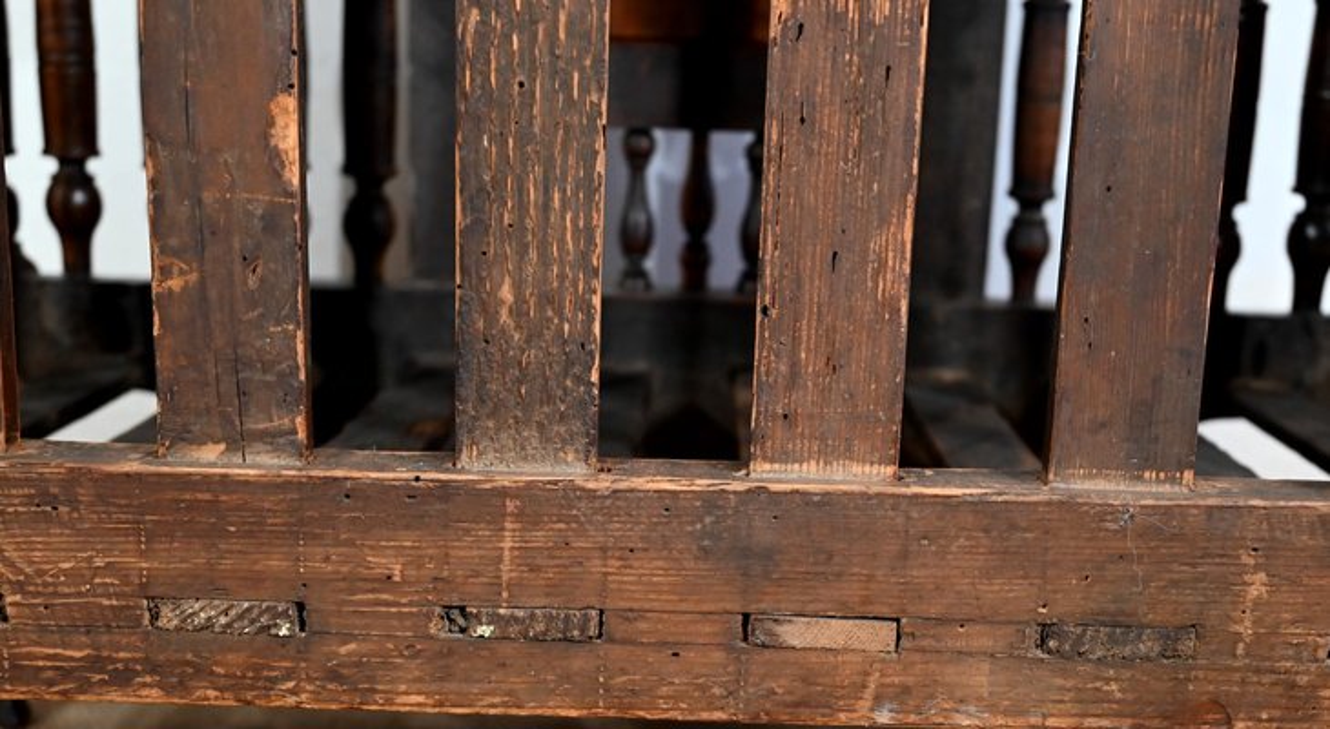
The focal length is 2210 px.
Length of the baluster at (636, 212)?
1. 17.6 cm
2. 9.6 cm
2. 9.6 cm
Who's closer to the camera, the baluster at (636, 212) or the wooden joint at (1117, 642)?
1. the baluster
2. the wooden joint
2. the wooden joint
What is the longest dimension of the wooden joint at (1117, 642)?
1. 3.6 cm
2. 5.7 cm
2. 5.7 cm
